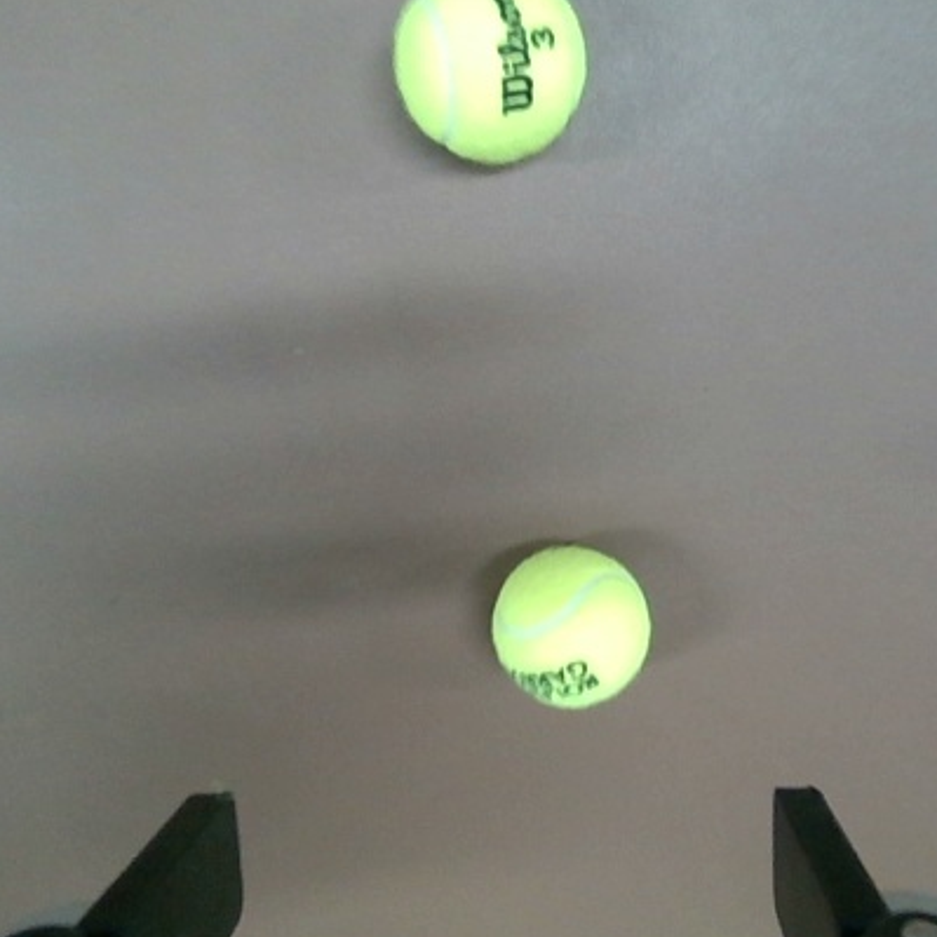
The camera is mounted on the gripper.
Prompt: What left-right shift would put the TCP in line with the yellow tennis ball at (491, 52)? I need it in m.
Response: That's 0.012 m to the left.

Prompt: What's the approach-axis offset to the yellow tennis ball at (491, 52) from the fingertips? I need it in m.
Response: Around 0.156 m forward.

